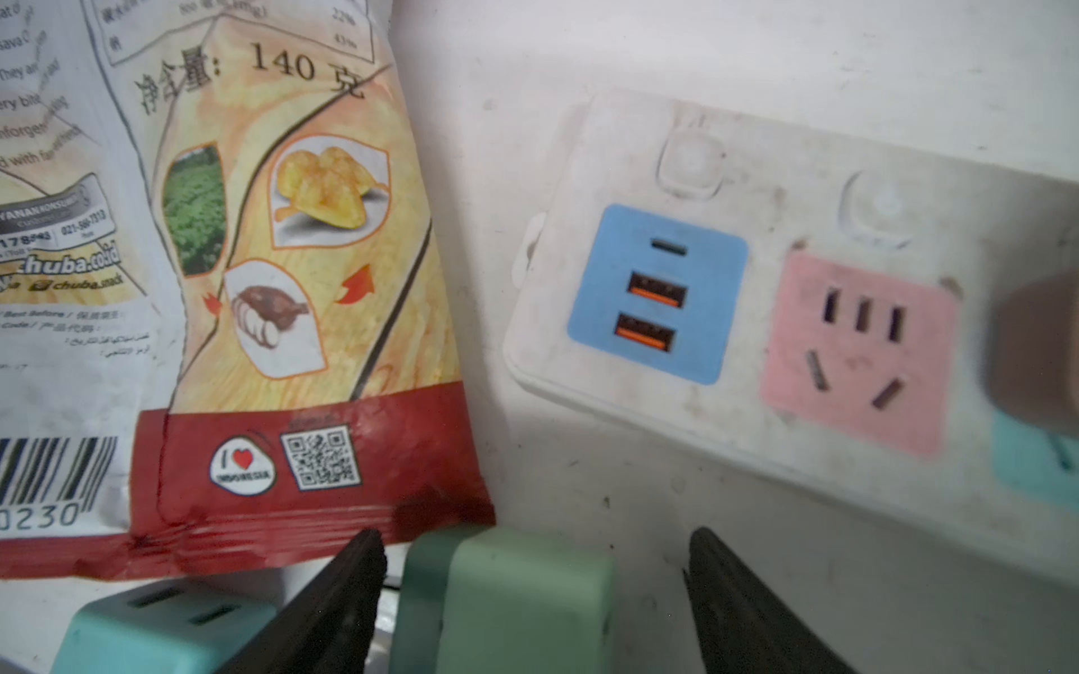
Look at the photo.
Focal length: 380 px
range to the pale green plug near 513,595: 8.1 cm
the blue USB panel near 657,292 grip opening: 3.4 cm
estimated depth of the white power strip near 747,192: 9.0 cm
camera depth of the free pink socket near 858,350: 7.9 cm
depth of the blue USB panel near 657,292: 8.8 cm
